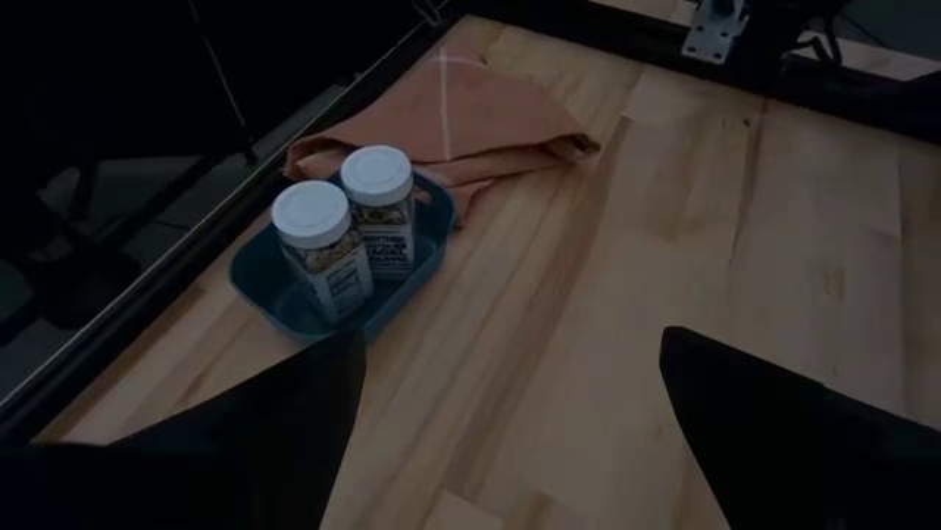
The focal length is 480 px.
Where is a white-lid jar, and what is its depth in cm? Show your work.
Location: (321, 240)
Edges: (289, 264), (360, 235)
Size in pixels = √((360 − 289)² + (264 − 235)²) = 77 px
Actual size ≈ 4.8 cm
Distance = focal length × actual size / size in pixels = 480 × 4.8 / 77 = 29.9 cm
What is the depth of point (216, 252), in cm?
39.5
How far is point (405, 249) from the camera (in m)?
0.342
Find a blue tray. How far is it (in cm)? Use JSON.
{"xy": [262, 280], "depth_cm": 34.6}
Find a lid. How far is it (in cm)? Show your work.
Location: (377, 167)
Edges: (341, 175), (410, 175)
Size in pixels = 410 − 341 = 69 px
Actual size ≈ 4.4 cm
Distance = focal length × actual size / size in pixels = 480 × 4.4 / 69 = 30.6 cm
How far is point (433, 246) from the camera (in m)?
0.389
